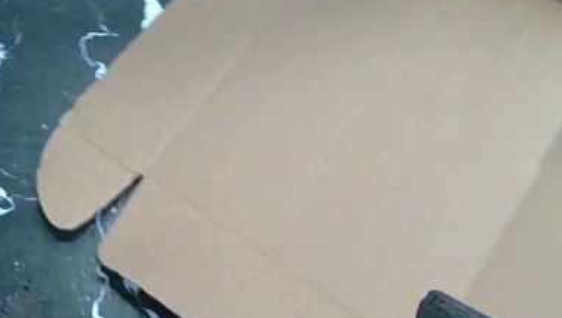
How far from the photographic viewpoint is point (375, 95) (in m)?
0.38

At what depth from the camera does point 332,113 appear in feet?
1.24

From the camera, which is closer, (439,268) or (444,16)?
(439,268)

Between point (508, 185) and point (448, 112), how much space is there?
0.179 feet

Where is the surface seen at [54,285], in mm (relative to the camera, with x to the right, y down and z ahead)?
(-124, 69, 334)

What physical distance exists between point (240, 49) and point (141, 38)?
0.201 feet

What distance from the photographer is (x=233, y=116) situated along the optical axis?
0.37 m

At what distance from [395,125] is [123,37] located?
0.17 metres

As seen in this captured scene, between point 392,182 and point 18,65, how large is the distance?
22.7 centimetres

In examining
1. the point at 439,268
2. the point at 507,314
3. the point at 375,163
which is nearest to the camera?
the point at 439,268

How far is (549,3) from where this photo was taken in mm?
422

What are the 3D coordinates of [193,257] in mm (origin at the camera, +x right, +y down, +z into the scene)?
(-46, 52, 327)

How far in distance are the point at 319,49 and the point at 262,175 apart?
0.304 feet

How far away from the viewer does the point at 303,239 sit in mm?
340

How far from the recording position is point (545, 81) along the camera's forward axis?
39.6cm

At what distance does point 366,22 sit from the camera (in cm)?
40.9

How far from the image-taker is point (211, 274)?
0.32m

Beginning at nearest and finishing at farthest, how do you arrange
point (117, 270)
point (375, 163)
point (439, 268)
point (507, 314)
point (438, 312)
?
point (438, 312) < point (117, 270) < point (439, 268) < point (375, 163) < point (507, 314)

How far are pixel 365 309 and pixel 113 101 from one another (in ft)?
0.61

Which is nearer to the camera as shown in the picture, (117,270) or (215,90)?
(117,270)

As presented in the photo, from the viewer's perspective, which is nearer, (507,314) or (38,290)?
(38,290)

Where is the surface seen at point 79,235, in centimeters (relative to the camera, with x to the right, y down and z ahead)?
(-11.3, 4.3, 34.7)

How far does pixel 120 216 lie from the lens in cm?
33.7
